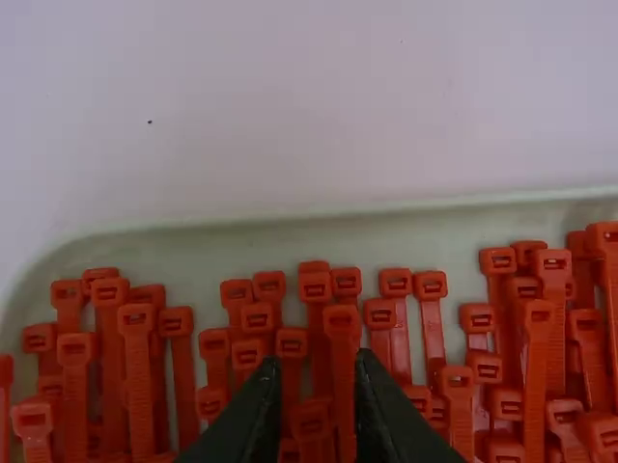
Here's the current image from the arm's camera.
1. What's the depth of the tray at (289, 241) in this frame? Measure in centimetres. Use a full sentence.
From the lens, the tray at (289, 241) is about 11.9 cm away.
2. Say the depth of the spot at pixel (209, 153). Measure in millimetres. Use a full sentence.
Seen from the camera, the spot at pixel (209, 153) lies at a depth of 128 mm.
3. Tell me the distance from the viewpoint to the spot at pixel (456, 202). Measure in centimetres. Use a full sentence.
The estimated depth of the spot at pixel (456, 202) from the camera is 11.3 cm.
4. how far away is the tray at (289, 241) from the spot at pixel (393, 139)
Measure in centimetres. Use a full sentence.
The spot at pixel (393, 139) and the tray at (289, 241) sit about 4.9 cm from each other.
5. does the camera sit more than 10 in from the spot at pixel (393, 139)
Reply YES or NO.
NO
